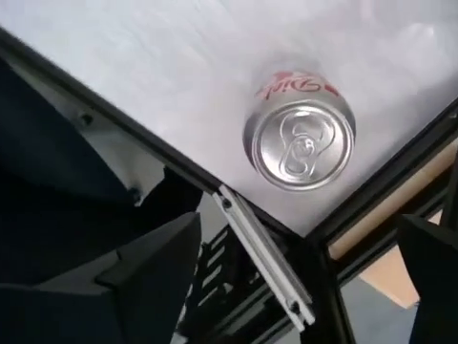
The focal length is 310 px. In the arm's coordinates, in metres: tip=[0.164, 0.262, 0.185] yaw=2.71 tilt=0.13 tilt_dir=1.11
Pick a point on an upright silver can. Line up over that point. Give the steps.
Upright silver can: at (299, 143)
Spot straight below the gripper: (292, 151)
Gap right in the picture ≈ 0.003 m
Gap up in the picture ≈ 0.005 m
Picture right, in the arm's axes = (cos(yaw), sin(yaw)) = (cos(2.71), sin(2.71)) = (-0.908, 0.418)
Picture up, in the arm's axes = (-sin(yaw), cos(yaw)) = (-0.418, -0.908)
Move = gap right * picture right + gap up * picture up = 0.003 * (-0.908, 0.418) + 0.005 * (-0.418, -0.908) = (-0.005, -0.003) m
Target = tip + move = (0.164, 0.262) + (-0.005, -0.003) = (0.159, 0.259) m
Distance to move = sqrt((-0.005)^2 + (-0.003)^2) = 0.006 m
Lined up already (within 0.02 m)? 0.006 < 0.02, so yes
